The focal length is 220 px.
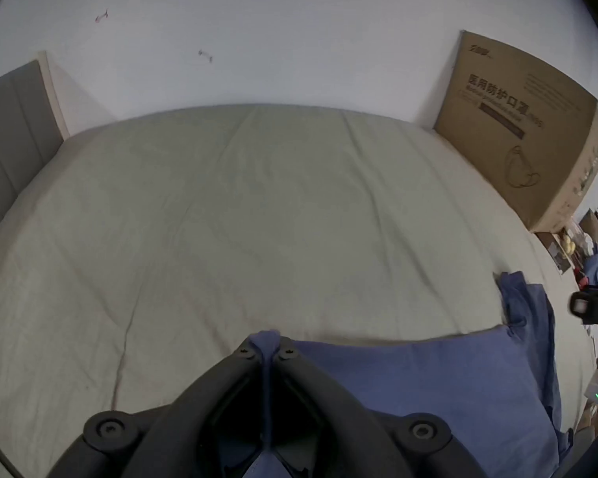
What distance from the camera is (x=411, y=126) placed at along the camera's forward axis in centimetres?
73.0

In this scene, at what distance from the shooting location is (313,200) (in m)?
0.327

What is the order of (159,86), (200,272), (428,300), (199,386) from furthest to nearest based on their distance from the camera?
(159,86), (428,300), (200,272), (199,386)

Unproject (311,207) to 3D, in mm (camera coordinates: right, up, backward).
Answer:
(18, 44, -316)

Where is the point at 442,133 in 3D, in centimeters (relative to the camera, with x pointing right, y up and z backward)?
(62.5, 44.2, -76.5)

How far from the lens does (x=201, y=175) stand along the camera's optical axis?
33.4 centimetres

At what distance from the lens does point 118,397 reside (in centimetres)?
12.1

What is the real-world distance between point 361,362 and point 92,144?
772 mm

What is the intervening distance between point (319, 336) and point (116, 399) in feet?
0.679

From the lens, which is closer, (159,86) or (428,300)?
(428,300)

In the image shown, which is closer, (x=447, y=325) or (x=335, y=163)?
(x=447, y=325)

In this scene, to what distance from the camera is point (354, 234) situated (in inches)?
11.57

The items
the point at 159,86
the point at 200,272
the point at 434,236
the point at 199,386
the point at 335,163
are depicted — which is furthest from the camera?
the point at 159,86

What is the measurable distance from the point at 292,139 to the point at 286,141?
1.9 centimetres

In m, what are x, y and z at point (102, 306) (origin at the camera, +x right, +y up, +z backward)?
(-0.212, -0.075, -0.172)

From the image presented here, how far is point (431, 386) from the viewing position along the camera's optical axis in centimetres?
17.1

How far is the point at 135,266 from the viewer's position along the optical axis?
211 millimetres

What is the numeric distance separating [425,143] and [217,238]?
71.1 centimetres

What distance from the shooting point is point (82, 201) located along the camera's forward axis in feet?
0.861

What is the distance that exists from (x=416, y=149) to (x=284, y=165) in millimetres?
430

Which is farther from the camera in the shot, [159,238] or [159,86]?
[159,86]

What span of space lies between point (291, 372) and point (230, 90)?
76.9cm

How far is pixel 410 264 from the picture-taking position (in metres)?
0.275
